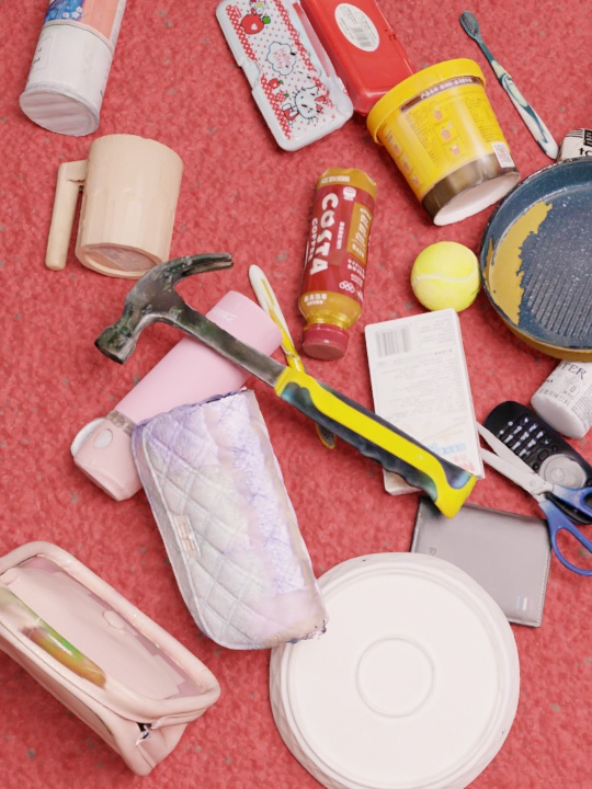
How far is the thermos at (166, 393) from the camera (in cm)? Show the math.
Opposite edges: (90, 479), (261, 308)
Physical size across the view ~ 20.8 cm
Size in pixels = sqrt((261 - 90)**2 + (479 - 308)**2) = 242 px
Focal length ~ 1010 px
Depth = focal length * physical size / size in pixels = 1010 * 20.8 / 242 = 86.8 cm
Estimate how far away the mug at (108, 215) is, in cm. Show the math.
Opposite edges: (130, 134), (107, 276)
Physical size across the view ~ 13.0 cm
Size in pixels = sqrt((130 - 107)**2 + (276 - 134)**2) = 144 px
Depth = focal length * physical size / size in pixels = 1010 * 13.0 / 144 = 91.2 cm
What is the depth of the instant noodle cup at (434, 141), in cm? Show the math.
Opposite edges: (411, 75), (486, 207)
Physical size across the view ~ 14.2 cm
Size in pixels = sqrt((486 - 411)**2 + (207 - 75)**2) = 152 px
Depth = focal length * physical size / size in pixels = 1010 * 14.2 / 152 = 94.4 cm
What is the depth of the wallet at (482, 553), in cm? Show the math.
Opposite edges: (410, 546), (547, 575)
Physical size across the view ~ 12.1 cm
Size in pixels = sqrt((547 - 410)**2 + (575 - 546)**2) = 140 px
Depth = focal length * physical size / size in pixels = 1010 * 12.1 / 140 = 87.3 cm
